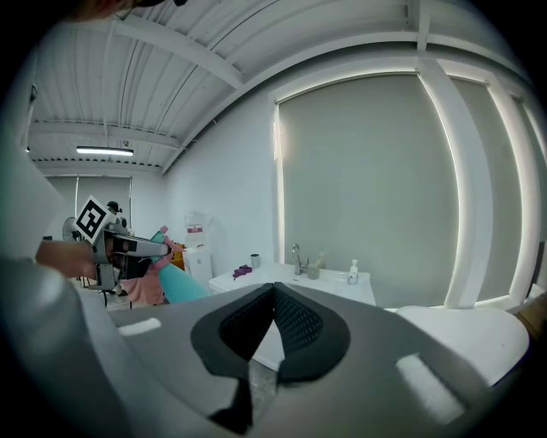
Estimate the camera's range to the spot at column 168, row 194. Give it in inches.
120.4 in

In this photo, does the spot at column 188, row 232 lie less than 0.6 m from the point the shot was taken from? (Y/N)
N

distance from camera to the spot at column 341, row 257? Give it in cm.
92.2 cm

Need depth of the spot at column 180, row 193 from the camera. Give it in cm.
239.9 cm

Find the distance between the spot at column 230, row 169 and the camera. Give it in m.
1.377 m

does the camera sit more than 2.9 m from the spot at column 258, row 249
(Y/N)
N

